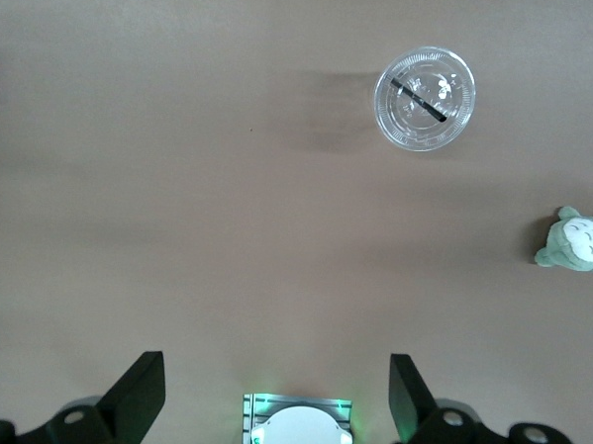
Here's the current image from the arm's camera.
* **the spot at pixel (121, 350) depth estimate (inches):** 26.1
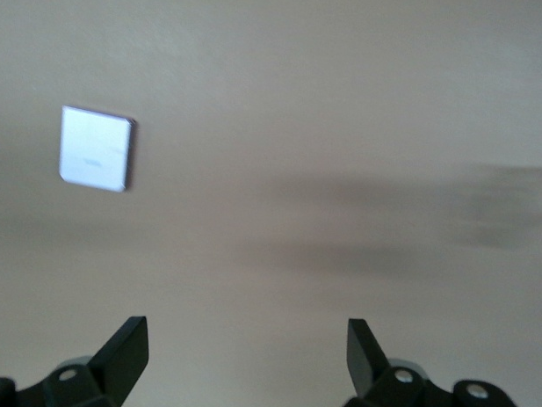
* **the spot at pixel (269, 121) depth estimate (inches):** 15.5
